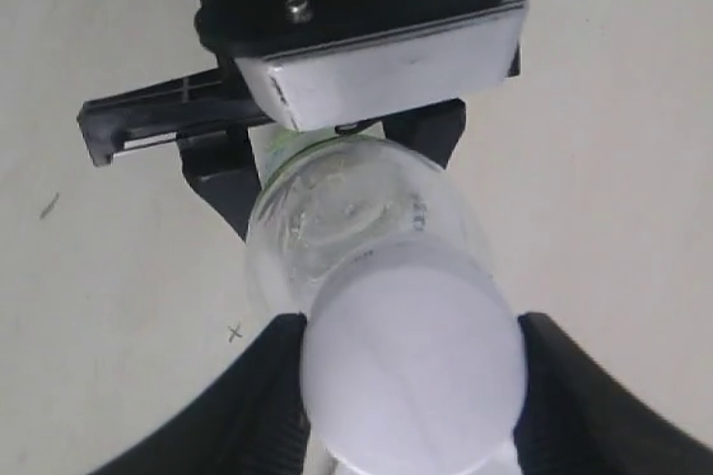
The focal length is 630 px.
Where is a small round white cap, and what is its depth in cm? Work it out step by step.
Position in the image: (414, 361)
Edge pixels: (302, 377), (523, 349)
Size in the image = sqrt((523 - 302)^2 + (377 - 349)^2) = 223 px
Physical size ≈ 3.6 cm
Depth = focal length * physical size / size in the image = 630 * 3.6 / 223 = 10.2 cm
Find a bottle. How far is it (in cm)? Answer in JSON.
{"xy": [397, 333], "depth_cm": 9.7}
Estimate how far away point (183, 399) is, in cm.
31.1
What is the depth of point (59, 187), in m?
0.29
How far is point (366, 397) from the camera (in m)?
0.09
